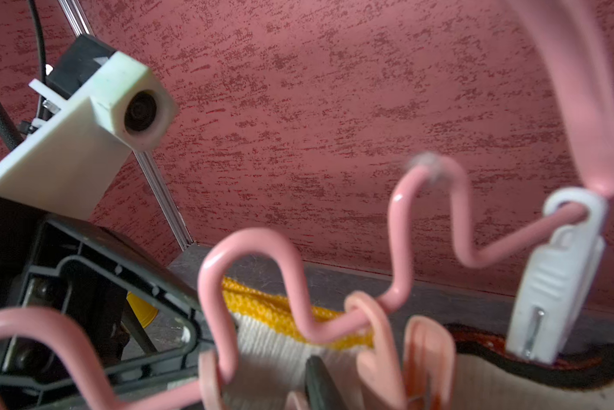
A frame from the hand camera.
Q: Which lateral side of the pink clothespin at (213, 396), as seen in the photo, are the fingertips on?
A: right
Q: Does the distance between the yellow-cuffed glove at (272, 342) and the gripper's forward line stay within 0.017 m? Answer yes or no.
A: yes
